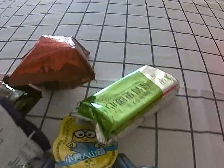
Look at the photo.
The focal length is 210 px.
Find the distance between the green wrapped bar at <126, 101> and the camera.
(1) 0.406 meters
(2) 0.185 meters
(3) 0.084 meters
(2)
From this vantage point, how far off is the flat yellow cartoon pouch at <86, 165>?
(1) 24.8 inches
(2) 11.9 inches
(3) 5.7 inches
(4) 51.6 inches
(3)
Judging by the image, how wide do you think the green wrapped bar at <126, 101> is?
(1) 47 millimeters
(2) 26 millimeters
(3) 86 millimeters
(1)
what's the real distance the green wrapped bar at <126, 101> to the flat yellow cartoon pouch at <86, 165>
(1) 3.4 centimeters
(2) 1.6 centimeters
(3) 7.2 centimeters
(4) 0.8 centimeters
(3)
